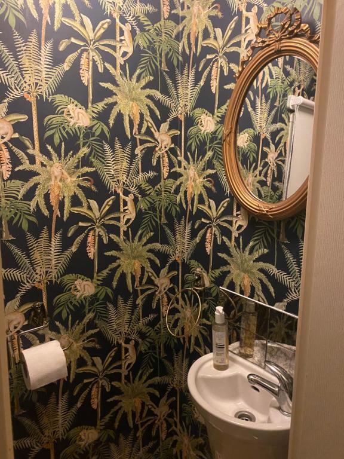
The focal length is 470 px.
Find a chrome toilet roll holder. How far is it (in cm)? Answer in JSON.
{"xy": [38, 323], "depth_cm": 131.9}
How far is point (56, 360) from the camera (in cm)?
128.8
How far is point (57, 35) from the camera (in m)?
1.259
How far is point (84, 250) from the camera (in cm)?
138.2
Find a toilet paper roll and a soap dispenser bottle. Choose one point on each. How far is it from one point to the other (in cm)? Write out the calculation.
Toilet paper roll: at (43, 364), depth ≈ 126.5 cm
Soap dispenser bottle: at (220, 340), depth ≈ 132.9 cm
Difference across the image ≈ 48.9 cm
Depth difference = 132.9 − 126.5 = 6.4 cm
Total distance = √(difference across the image² + depth difference²) = √(48.9² + 6.4²) = 49.3 cm
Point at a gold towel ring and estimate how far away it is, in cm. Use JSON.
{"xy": [197, 316], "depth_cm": 149.6}
